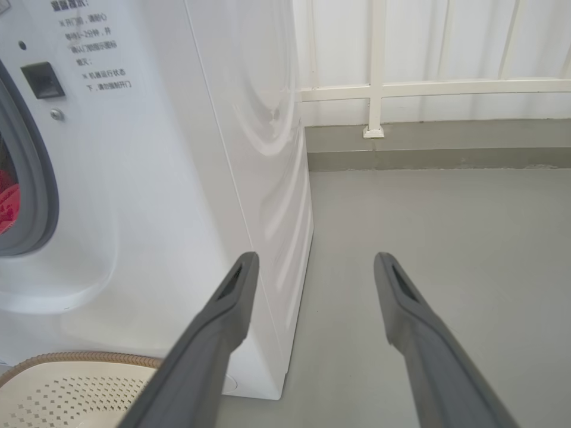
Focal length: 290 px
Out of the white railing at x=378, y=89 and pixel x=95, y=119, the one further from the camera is the white railing at x=378, y=89.
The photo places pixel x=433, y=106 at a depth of 117.7 cm.
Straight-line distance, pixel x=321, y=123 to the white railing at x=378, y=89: 28.4 cm.
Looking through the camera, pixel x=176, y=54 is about 18.7 cm away.
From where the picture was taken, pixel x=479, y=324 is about 50.7 cm away.
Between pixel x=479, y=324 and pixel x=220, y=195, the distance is 54.4 cm.
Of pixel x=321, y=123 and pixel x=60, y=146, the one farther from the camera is pixel x=321, y=123.
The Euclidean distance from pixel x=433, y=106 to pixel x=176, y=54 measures 124.3 cm.
